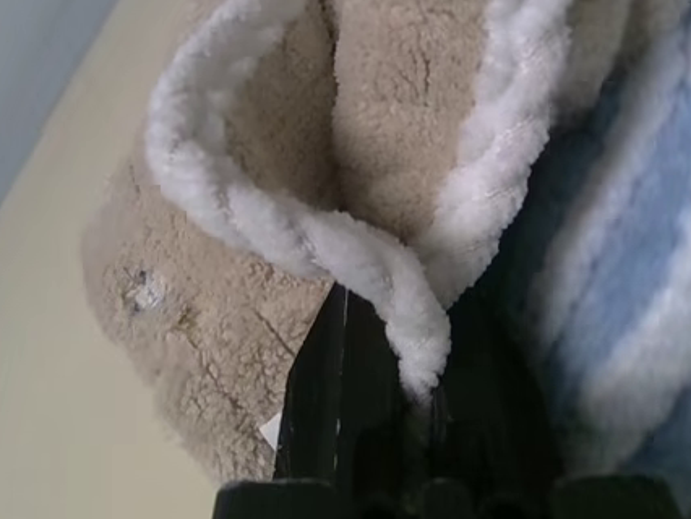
<question>Is pixel (581, 237) at a shallower depth than pixel (477, 135)? (Y/N)</question>
<answer>N</answer>
<question>Kindly provide the distance between pixel (581, 237) and the folded beige towel at (416, 33). Use a full sentence.</question>
<answer>The folded beige towel at (416, 33) lies at a distance from pixel (581, 237) of about 4.7 cm.</answer>
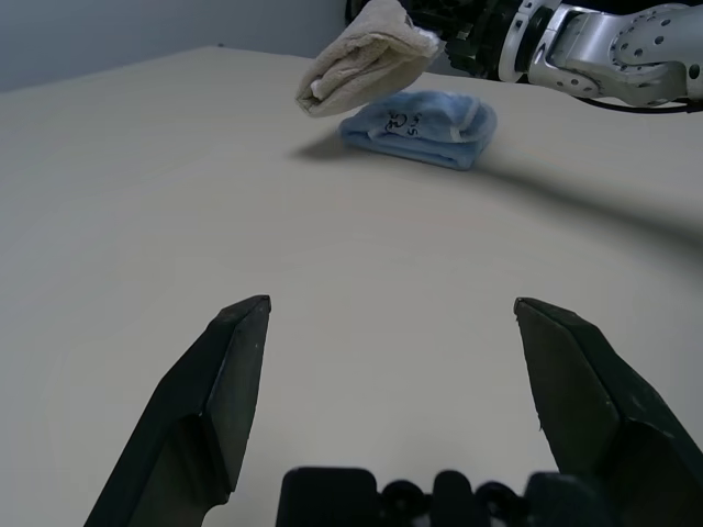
<question>Is the small light-blue folded towel at (423, 121) at a shallower depth than pixel (142, 359)? (Y/N)</question>
<answer>N</answer>
<question>Kindly provide the distance between the small light-blue folded towel at (423, 121) and pixel (47, 506). Use a full sentence.</question>
<answer>Pixel (47, 506) lies at a distance from the small light-blue folded towel at (423, 121) of about 43.5 cm.</answer>
